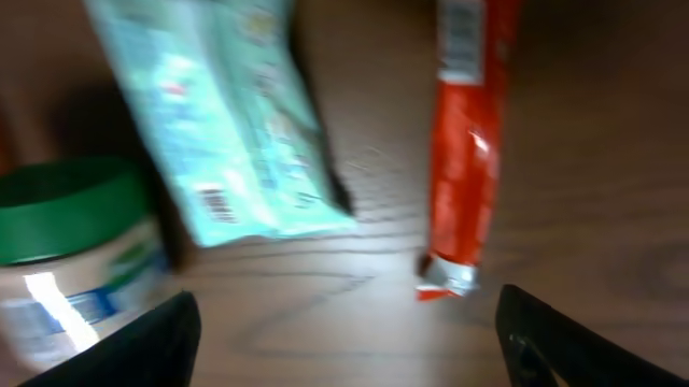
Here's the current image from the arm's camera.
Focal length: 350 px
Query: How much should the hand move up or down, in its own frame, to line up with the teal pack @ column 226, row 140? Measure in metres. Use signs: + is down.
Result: -0.030
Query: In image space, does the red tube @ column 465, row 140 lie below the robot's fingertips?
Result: no
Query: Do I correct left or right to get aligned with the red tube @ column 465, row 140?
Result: right
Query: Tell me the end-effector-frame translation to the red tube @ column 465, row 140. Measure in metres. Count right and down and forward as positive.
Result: [0.053, -0.029, 0.073]
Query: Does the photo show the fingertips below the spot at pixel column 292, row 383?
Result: no
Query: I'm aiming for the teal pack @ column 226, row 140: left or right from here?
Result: left
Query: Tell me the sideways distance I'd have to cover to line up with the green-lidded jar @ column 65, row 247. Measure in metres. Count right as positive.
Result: -0.107
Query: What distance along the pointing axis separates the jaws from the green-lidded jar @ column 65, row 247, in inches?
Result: 1.6
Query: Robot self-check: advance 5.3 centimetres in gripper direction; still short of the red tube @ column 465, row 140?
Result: yes
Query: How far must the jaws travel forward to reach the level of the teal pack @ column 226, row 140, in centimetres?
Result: 6.9
